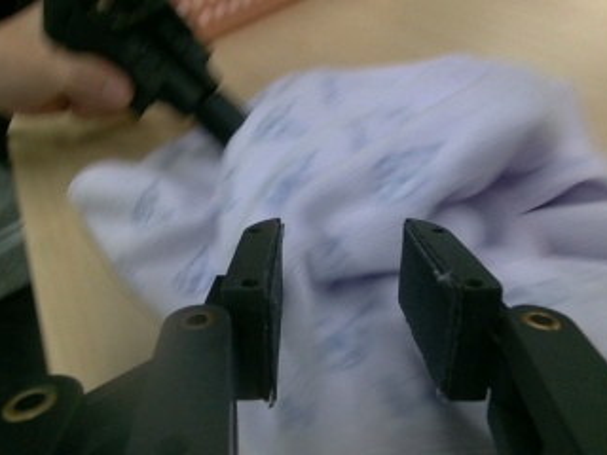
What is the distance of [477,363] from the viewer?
77 mm

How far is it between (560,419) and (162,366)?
0.176ft

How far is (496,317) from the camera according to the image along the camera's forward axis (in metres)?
0.07

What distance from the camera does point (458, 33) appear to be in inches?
12.17

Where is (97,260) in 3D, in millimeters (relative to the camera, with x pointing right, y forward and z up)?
(-113, 226, -18)

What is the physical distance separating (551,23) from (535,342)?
31.6cm

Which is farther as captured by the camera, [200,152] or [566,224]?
[200,152]

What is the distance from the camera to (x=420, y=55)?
0.988 feet

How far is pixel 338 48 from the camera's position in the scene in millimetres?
329

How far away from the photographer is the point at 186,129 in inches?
11.45

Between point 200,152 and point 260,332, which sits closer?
point 260,332

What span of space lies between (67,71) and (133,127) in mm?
71

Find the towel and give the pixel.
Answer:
(435, 162)

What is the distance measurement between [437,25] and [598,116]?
5.70 inches

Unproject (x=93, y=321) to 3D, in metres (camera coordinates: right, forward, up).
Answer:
(-0.102, 0.201, -0.046)

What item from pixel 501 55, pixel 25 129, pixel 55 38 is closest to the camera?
pixel 55 38

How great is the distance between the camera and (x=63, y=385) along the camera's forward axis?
0.06 m

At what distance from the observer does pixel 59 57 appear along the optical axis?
0.23 m
